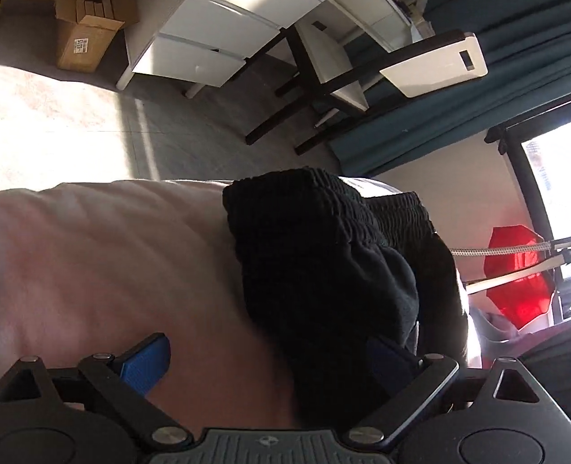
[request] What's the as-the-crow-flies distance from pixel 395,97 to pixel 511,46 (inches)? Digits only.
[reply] 29.5
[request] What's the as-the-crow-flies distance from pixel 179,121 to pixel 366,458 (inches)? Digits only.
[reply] 48.2
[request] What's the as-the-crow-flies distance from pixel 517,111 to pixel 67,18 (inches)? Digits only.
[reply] 71.2
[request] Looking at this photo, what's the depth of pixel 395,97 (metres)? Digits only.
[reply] 1.270
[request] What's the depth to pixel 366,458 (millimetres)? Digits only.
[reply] 51
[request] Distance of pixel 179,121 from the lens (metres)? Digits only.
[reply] 1.123
